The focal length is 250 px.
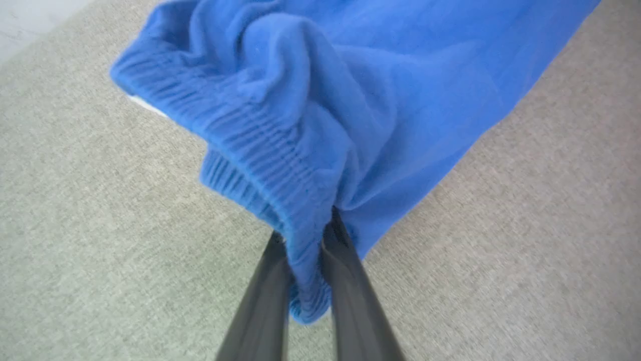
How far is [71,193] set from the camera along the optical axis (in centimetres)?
13.9

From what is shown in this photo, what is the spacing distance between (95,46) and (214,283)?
190 millimetres

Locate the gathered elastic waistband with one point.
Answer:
(260, 150)

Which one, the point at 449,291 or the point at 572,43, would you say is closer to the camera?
the point at 449,291

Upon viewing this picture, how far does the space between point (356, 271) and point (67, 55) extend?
250 millimetres

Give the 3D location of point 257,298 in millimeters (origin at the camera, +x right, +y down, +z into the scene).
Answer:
(-16, 27, 63)

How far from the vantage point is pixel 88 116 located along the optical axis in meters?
0.152

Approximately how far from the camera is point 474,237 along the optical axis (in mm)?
137

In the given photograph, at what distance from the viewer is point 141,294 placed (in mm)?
128

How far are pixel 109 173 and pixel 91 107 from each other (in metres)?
0.051

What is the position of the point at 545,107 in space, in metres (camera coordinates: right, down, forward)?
(0.146, -0.055, 0.154)

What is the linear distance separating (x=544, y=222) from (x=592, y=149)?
0.065 meters

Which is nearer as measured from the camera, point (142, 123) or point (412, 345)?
point (412, 345)

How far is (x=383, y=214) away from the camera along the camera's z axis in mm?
125

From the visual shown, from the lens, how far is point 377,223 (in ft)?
0.405

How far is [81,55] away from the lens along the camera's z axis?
166 mm

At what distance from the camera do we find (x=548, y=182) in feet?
0.474
